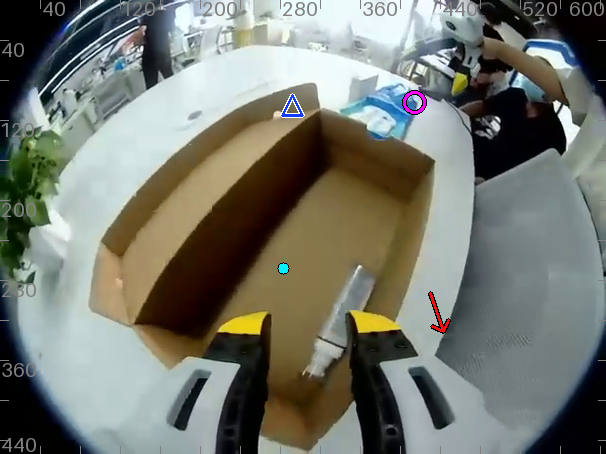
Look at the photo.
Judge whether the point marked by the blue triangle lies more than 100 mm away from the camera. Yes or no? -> Yes
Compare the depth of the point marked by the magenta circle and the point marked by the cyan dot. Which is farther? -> The point marked by the magenta circle
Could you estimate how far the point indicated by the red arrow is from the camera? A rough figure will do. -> ~182 mm
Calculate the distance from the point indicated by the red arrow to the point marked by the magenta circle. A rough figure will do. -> ~480 mm
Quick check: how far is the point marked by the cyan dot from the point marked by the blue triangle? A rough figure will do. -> ~210 mm
